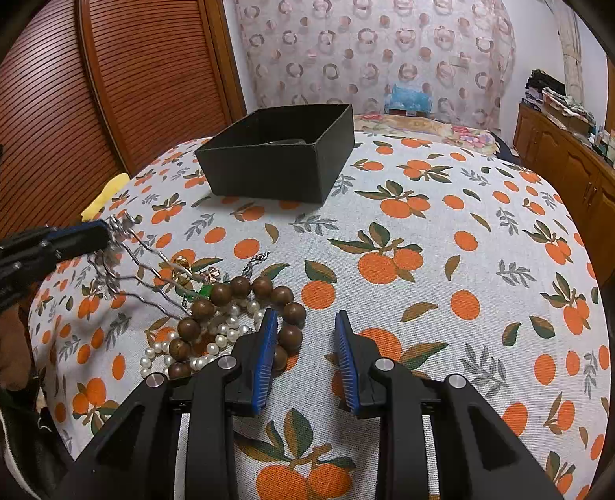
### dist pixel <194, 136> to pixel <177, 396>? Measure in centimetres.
That's roughly 126.8 centimetres.

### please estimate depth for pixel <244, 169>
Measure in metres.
Around 0.205 metres.

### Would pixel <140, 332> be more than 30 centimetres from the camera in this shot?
No.

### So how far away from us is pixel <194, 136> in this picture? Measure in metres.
Roughly 1.033 metres from the viewpoint.

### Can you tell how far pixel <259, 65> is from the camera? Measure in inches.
Maybe 67.9 inches.

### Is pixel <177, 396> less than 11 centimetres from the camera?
Yes.

